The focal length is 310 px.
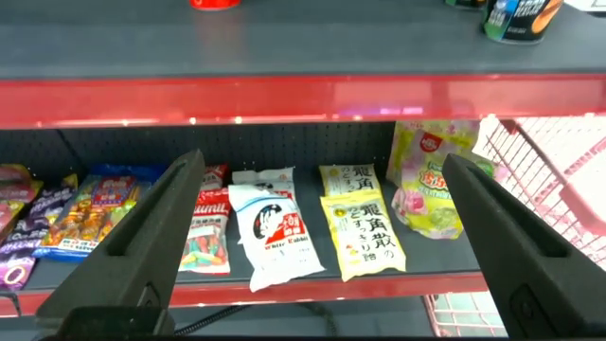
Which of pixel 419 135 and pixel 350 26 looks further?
pixel 419 135

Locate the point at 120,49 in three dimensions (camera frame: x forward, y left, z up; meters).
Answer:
(0.296, 0.176, 0.122)

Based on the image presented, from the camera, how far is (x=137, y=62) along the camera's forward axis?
0.899 ft

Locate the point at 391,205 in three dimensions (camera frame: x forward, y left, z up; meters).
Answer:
(0.655, -0.186, -0.061)

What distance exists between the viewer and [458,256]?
23.05 inches

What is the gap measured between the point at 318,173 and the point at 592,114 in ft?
1.595

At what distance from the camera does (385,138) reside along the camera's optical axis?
0.682 metres

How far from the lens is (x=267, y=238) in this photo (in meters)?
0.552

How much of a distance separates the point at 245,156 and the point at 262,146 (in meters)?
0.050

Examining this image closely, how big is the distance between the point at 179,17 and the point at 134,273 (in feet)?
1.222

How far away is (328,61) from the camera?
0.275 metres

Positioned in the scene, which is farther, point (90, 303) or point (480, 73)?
point (480, 73)

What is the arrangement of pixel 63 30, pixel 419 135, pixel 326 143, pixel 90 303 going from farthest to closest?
pixel 326 143, pixel 419 135, pixel 63 30, pixel 90 303

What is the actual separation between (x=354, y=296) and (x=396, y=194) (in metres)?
0.218

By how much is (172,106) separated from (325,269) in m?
0.391

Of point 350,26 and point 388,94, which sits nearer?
point 388,94

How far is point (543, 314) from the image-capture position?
0.074 meters

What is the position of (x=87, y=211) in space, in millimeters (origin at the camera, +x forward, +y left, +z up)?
(592, 415, -68)

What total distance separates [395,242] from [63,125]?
1.694 ft

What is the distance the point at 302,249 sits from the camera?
1.778 feet

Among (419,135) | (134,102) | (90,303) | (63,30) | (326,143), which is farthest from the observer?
(326,143)

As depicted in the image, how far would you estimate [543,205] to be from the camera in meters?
0.516

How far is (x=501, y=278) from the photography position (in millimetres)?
91
